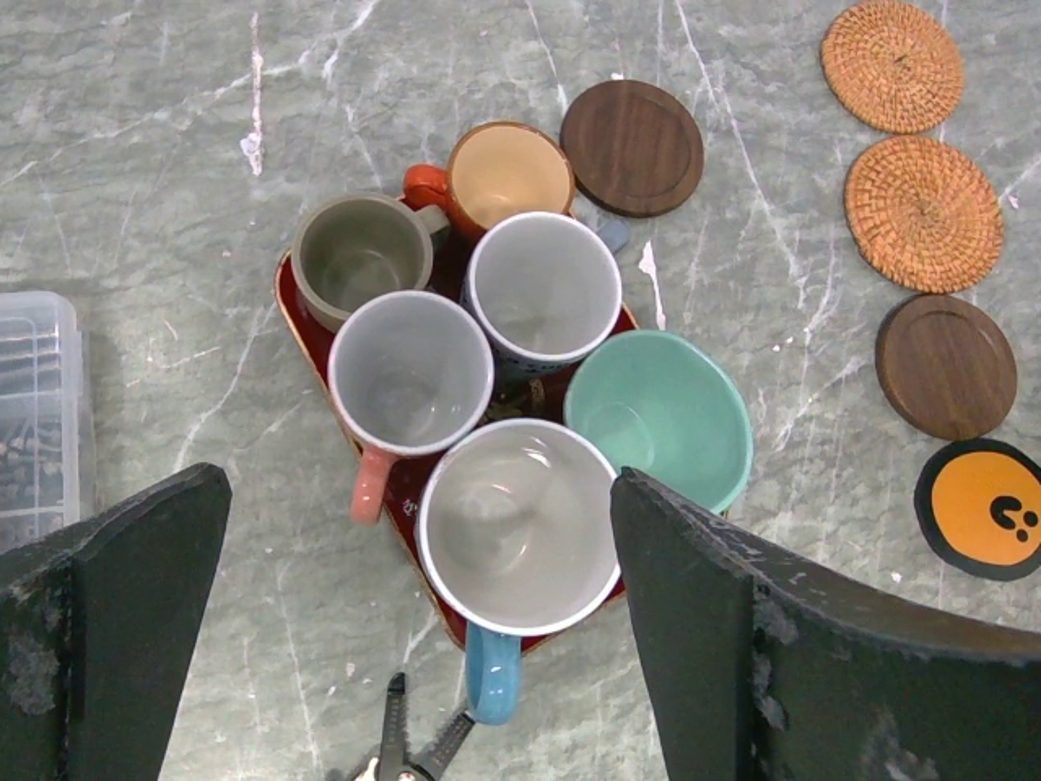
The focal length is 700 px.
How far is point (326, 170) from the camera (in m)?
0.40
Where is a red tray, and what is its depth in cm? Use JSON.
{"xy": [544, 397], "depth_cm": 38.7}
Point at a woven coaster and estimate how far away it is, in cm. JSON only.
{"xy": [921, 207], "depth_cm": 44.2}
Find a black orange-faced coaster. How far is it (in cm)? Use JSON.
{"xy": [984, 488], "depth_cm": 41.0}
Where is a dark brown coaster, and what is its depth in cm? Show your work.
Pixel: (630, 130)
Opposite edges: (607, 82), (661, 211)
Apparent span = √((661 − 607)² + (211 − 82)²) = 140 px
Real span ≈ 8.8 cm
Distance = focal length × real span ÷ apparent span = 700 × 8.8 ÷ 140 = 44.0 cm
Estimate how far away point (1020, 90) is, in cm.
47.7
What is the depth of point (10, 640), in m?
0.08
